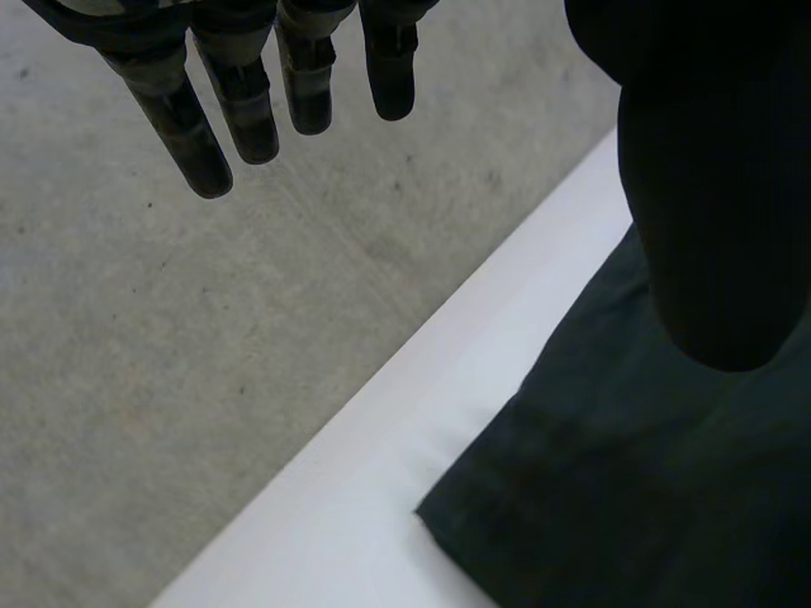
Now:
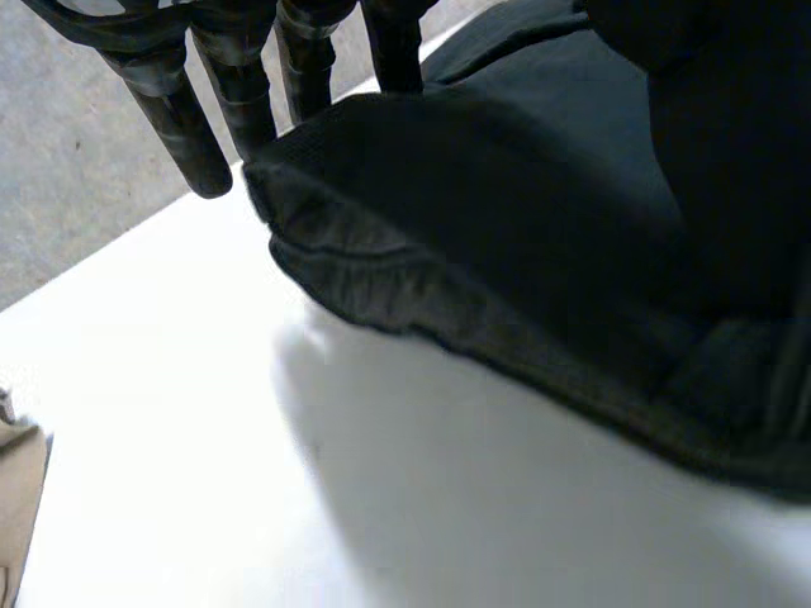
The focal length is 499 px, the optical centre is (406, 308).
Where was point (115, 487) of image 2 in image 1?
out of view
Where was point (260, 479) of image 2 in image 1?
out of view
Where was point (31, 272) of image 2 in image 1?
[210, 521]
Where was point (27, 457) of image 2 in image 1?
out of view
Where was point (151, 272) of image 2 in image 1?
[344, 515]
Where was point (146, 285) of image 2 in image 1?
[346, 532]
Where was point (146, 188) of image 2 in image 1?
[302, 414]
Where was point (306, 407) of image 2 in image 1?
out of view
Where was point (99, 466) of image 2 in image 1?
out of view
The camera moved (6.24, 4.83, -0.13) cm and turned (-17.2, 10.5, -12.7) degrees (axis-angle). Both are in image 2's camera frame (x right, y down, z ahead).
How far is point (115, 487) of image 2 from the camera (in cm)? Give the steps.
Match in image 1: out of view, so can't triangulate
Estimated depth ≈ 19.0 cm
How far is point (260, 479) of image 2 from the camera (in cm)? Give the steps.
Match in image 1: out of view, so can't triangulate
Estimated depth ≈ 16.3 cm
